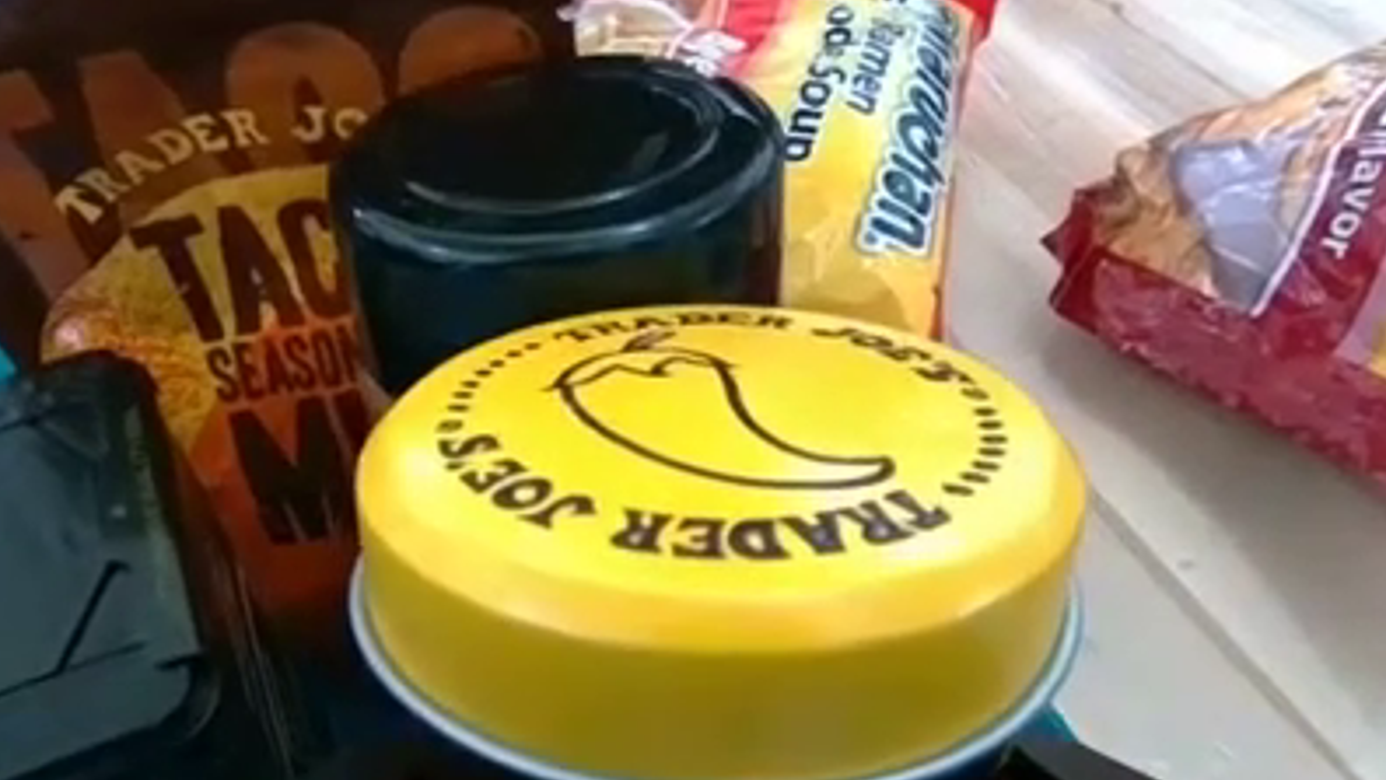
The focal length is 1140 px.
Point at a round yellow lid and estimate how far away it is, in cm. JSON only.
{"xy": [719, 550], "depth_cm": 6.7}
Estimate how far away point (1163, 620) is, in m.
0.20
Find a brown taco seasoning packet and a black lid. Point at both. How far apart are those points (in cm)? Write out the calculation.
Brown taco seasoning packet: pixel (166, 141), depth ≈ 11.9 cm
Black lid: pixel (554, 169), depth ≈ 10.6 cm
Gap in the image plane ≈ 4.2 cm
Depth gap = 11.9 - 10.6 = 1.3 cm
Distance = √(gap in the image plane² + depth gap²) = √(4.2² + 1.3²) = 4.4 cm
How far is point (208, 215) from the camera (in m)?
0.12
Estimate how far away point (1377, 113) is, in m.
0.20
